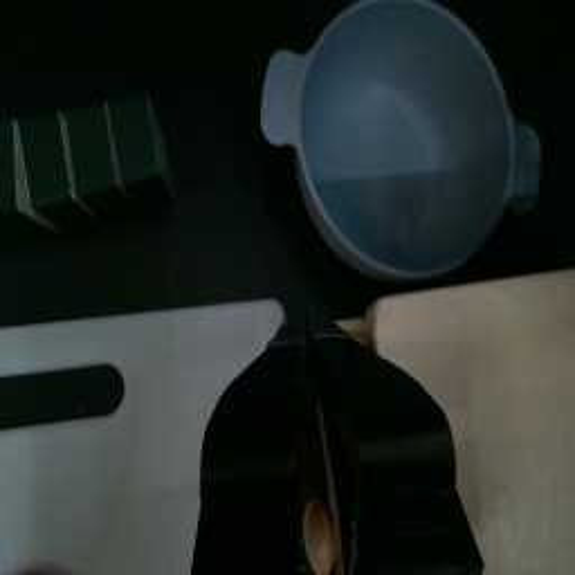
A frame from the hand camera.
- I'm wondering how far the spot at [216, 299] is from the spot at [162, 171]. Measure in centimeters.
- That's roughly 7.1 centimeters.
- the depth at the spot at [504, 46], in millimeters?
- It's about 298 millimeters away.
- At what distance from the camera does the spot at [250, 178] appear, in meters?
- 0.255 meters.
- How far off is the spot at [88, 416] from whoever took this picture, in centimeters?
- Around 22.1 centimeters.
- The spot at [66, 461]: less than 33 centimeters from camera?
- yep
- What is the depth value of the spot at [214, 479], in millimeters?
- The depth is 70 millimeters.
